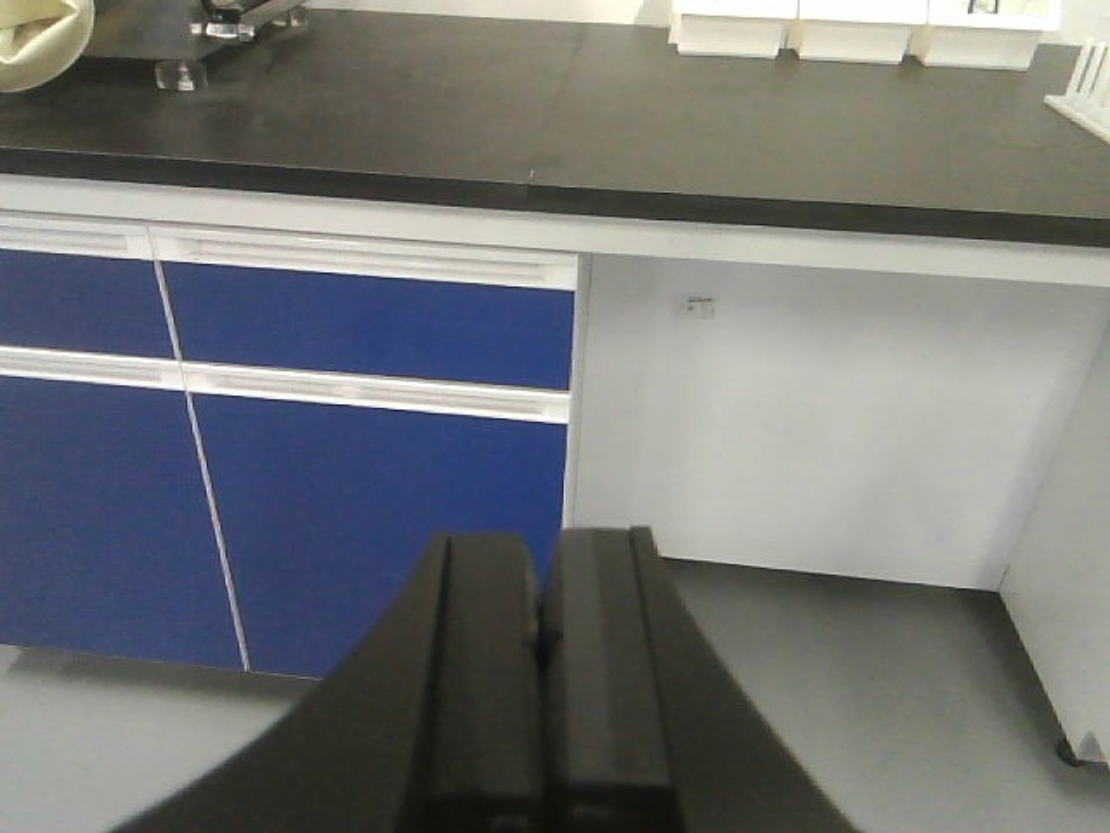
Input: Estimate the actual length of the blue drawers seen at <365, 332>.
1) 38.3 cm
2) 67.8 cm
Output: 1
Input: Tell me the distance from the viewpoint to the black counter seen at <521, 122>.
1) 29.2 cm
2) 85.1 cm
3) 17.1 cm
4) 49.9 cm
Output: 2
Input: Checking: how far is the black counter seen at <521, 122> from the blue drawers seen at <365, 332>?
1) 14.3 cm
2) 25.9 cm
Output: 2
